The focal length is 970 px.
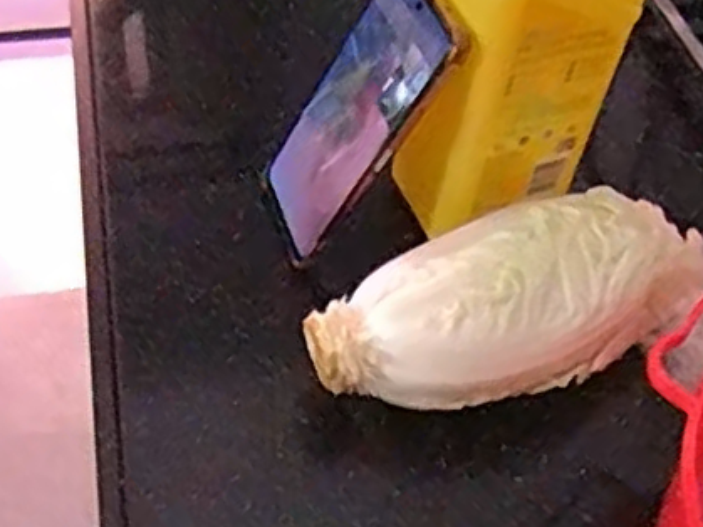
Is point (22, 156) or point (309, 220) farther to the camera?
point (22, 156)

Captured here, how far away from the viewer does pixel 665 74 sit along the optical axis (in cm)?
71.9

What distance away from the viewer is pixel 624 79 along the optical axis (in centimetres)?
73.1

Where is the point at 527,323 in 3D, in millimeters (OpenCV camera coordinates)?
(79, 27, 445)

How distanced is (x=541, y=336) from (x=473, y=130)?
0.107m

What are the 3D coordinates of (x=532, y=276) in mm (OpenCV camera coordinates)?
(82, 6, 447)

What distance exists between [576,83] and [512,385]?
15.0cm

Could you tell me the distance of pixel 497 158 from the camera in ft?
1.653

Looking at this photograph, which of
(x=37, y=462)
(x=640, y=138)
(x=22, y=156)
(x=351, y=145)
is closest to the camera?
(x=351, y=145)

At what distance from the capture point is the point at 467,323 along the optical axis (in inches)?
17.48

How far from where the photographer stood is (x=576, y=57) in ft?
1.522

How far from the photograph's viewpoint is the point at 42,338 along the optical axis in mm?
1427

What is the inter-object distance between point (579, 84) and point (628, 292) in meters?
0.105

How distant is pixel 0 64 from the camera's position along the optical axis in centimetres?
191.3

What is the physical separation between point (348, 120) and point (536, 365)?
159mm

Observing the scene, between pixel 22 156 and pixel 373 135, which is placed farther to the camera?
pixel 22 156

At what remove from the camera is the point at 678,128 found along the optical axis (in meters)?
0.720

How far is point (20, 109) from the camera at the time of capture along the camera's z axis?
195.1 centimetres

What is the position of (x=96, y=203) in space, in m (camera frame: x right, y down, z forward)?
(-0.148, -0.035, 0.552)

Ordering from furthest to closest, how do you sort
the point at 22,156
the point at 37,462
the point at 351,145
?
1. the point at 22,156
2. the point at 37,462
3. the point at 351,145

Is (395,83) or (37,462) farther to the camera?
(37,462)

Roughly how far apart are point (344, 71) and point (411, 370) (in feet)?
0.556

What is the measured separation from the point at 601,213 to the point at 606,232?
0.010 meters
